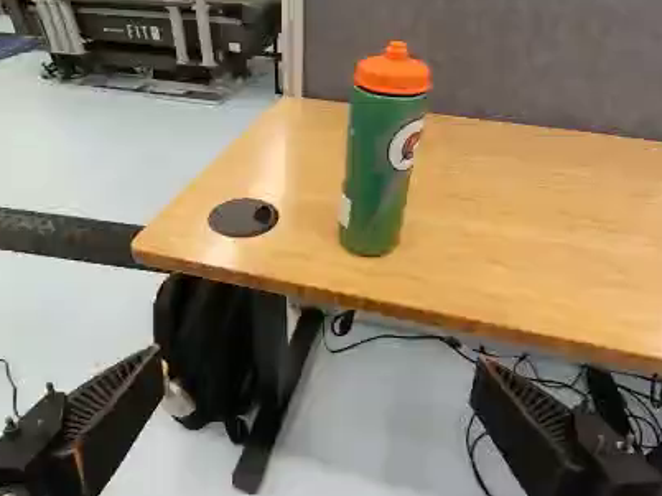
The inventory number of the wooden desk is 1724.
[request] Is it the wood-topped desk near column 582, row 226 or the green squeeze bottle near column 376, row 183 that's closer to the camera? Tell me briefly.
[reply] The green squeeze bottle, it seems.
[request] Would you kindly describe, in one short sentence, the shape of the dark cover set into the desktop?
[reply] The dark cover is round.
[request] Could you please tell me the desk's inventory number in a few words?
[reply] It is 1724
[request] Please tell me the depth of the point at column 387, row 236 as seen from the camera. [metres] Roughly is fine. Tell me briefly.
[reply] Looks like 0.44 m.
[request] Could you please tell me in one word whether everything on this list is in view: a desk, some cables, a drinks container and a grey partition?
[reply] Yes
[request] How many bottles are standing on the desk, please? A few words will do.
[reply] Just one bottle
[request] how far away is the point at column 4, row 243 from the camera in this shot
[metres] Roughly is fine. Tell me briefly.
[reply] Around 1.46 m.
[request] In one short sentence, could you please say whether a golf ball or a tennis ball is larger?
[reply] A tennis ball is larger than a golf ball.
